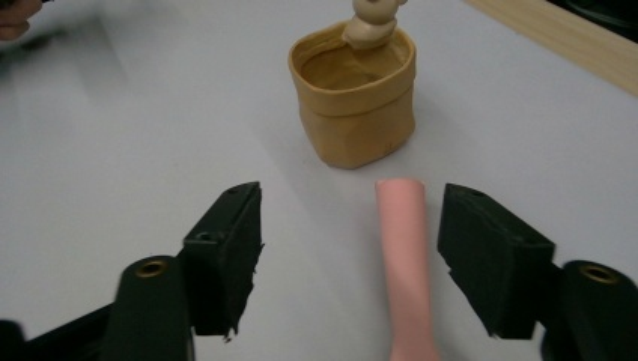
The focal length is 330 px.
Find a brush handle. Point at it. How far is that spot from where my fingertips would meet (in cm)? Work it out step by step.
Where the fingertips would meet: at (344, 199), depth: about 11.2 cm
Brush handle: at (405, 248), depth: about 17.8 cm
Forward = object depth - fingertip depth = 17.8 - 11.2 = 6.6 cm
Right of the fingertips: about 3.9 cm
Down from the fingertips: about 3.1 cm
Distance = sqrt(forward^2 + right^2 + down^2) = sqrt(6.6^2 + 3.9^2 + 3.1^2) = 8.3 cm
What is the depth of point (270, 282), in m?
0.21
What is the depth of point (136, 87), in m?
0.32
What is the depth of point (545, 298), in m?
0.07
